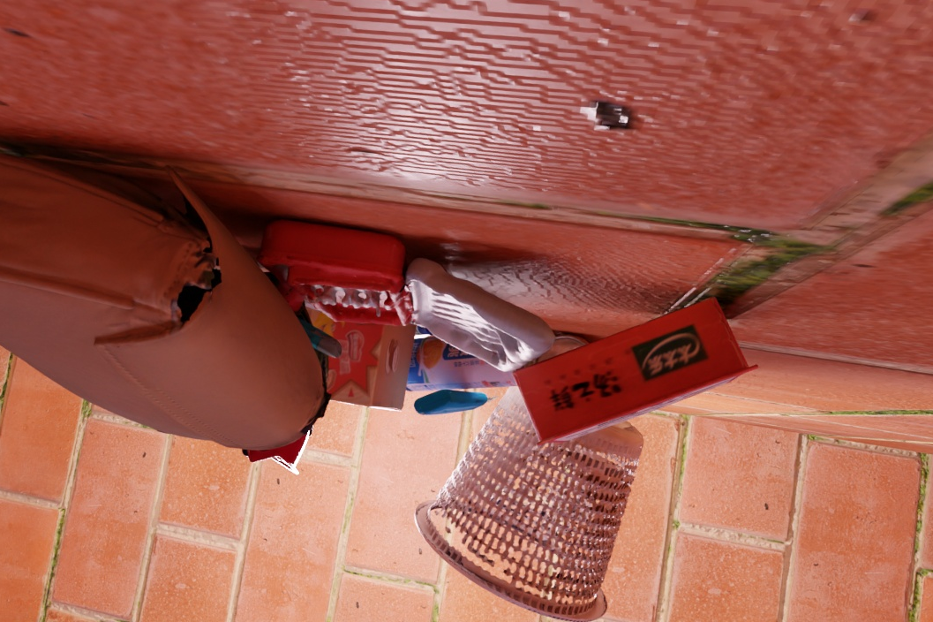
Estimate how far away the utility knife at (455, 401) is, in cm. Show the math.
Edges: (414, 406), (487, 396)
Actual span across the view ≈ 7.3 cm
Span in the image = sqrt((487 - 414)^2 + (406 - 396)^2) = 74 px
Focal length ≈ 810 px
Depth = focal length * actual span / span in the image = 810 * 7.3 / 74 = 79.9 cm
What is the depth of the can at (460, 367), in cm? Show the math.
Edges: (406, 383), (513, 379)
Actual span across the view ≈ 10.3 cm
Span in the image = sqrt((513 - 406)^2 + (383 - 379)^2) = 107 px
Depth = focal length * actual span / span in the image = 810 * 10.3 / 107 = 78.0 cm
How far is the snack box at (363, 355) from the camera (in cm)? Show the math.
Edges: (308, 312), (415, 330)
Actual span across the view ≈ 10.2 cm
Span in the image = sqrt((415 - 308)^2 + (330 - 312)^2) = 109 px
Depth = focal length * actual span / span in the image = 810 * 10.2 / 109 = 75.8 cm
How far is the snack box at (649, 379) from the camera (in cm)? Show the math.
Edges: (527, 410), (733, 333)
Actual span across the view ≈ 12.3 cm
Span in the image = sqrt((733 - 527)^2 + (410 - 333)^2) = 220 px
Depth = focal length * actual span / span in the image = 810 * 12.3 / 220 = 45.3 cm
